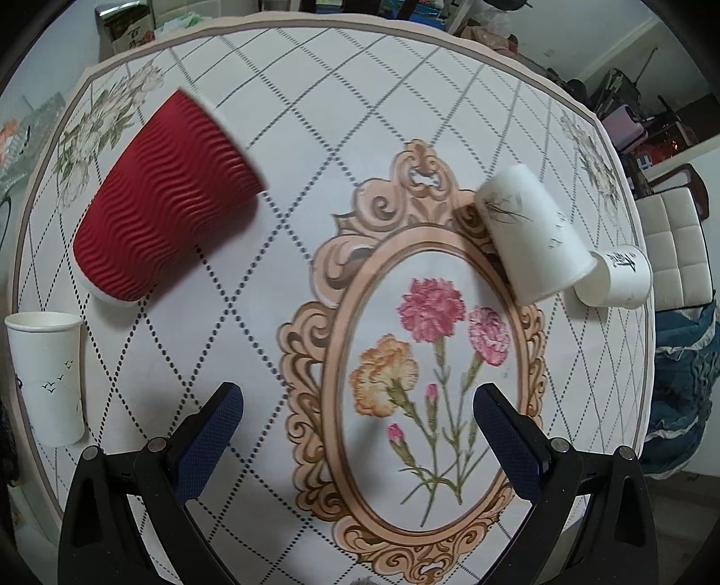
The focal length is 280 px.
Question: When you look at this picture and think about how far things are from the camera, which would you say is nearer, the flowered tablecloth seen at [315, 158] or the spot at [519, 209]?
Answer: spot at [519, 209]

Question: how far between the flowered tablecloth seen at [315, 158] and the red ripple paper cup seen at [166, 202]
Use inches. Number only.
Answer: 4.5

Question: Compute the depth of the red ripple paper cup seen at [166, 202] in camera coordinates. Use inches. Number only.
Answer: 3.9

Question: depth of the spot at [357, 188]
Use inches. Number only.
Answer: 7.2

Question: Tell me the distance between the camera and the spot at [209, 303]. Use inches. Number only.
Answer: 6.2

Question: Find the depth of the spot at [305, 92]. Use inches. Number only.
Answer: 7.2

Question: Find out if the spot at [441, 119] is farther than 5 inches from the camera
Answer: yes

